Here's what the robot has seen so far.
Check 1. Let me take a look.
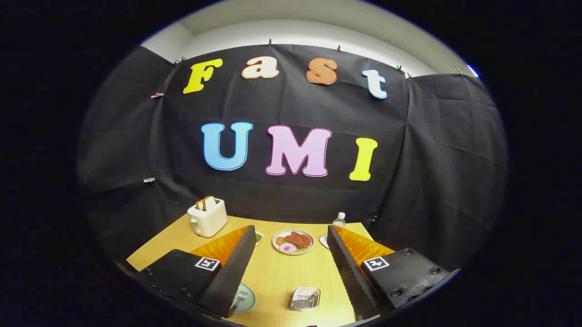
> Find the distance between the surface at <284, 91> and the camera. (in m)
0.761 meters
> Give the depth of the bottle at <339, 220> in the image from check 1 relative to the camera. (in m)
0.580 meters
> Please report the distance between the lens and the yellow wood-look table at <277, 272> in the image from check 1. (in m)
0.432 meters
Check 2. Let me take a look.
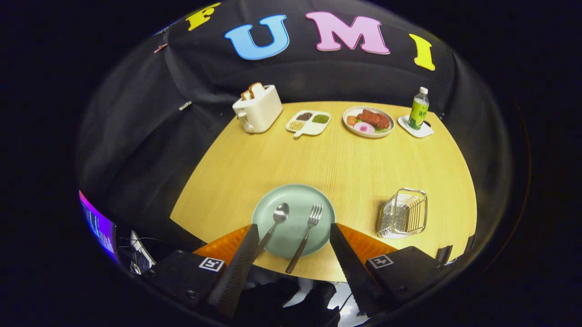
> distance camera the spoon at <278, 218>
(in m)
0.346 meters
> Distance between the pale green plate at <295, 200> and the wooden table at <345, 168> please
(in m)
0.171 meters
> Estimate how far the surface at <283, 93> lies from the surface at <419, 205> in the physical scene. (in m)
0.838 meters
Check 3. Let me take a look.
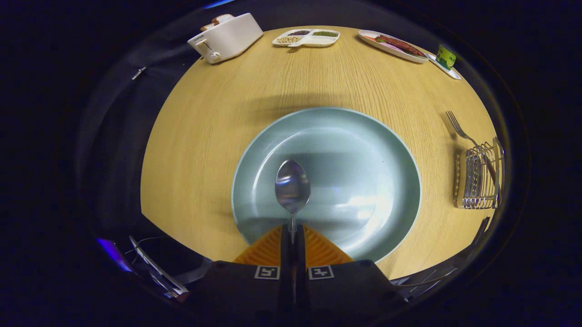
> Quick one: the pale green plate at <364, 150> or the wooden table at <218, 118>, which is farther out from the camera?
The wooden table
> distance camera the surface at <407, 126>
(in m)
0.153 meters
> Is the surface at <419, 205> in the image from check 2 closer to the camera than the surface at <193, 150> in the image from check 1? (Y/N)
Y
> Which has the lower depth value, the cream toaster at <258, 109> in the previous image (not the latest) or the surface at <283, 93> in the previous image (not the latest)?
The cream toaster at <258, 109> in the previous image (not the latest)
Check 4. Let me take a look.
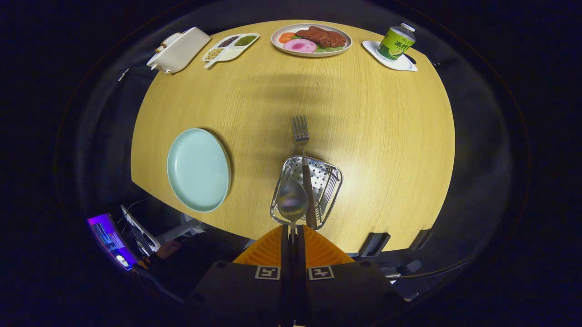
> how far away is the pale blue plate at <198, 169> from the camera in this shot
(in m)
0.300 meters
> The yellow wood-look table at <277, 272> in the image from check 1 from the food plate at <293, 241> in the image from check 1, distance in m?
0.209 meters
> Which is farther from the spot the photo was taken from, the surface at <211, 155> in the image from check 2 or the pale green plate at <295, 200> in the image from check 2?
The surface at <211, 155> in the image from check 2
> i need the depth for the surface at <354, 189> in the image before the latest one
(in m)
0.157 meters
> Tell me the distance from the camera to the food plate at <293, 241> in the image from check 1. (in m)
0.621 meters
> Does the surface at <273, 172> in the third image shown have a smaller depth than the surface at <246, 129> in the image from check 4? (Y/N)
Y
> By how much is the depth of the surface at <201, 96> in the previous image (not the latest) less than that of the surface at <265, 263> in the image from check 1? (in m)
0.221 meters
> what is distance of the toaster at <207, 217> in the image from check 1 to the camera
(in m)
0.585 meters
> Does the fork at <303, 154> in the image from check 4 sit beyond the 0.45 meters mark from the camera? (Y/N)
N
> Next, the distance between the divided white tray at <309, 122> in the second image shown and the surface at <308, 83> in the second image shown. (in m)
0.308 meters
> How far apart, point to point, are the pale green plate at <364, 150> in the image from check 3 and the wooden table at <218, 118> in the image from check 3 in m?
0.238 meters
